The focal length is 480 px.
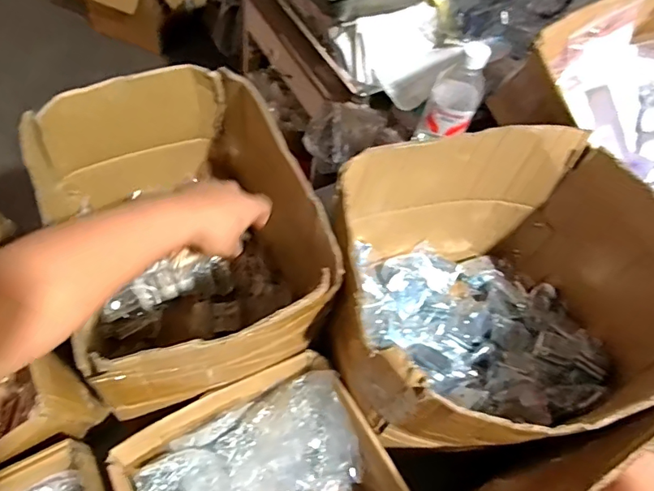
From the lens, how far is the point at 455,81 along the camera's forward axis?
2.338 ft

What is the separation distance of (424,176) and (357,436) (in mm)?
304

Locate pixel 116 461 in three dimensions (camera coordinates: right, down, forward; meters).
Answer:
(-0.204, 0.209, 0.429)

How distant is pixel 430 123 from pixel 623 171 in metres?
0.254

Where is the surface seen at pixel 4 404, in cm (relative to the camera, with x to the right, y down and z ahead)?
(-38.5, 19.0, 51.7)

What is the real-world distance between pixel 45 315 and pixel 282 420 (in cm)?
28.1

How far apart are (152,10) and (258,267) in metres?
1.634

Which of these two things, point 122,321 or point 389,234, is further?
point 389,234

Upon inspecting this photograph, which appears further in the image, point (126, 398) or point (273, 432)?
point (273, 432)

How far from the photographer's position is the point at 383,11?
37.70 inches

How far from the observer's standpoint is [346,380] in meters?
0.491

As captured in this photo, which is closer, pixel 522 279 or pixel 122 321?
pixel 122 321

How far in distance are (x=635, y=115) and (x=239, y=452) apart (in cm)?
66.6

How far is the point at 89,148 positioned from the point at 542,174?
55.4 cm

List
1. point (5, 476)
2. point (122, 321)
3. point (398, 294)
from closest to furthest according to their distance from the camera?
point (5, 476) → point (122, 321) → point (398, 294)

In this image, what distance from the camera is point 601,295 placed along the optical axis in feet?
2.069

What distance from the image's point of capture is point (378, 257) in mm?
690

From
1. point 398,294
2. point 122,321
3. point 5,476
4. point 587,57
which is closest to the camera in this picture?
point 5,476

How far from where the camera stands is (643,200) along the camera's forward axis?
552 millimetres

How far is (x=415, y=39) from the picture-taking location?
3.212 feet

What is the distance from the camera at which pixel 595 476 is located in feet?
1.227

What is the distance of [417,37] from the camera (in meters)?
0.980

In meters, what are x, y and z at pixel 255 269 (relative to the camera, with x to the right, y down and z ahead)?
(-0.104, 0.036, 0.670)
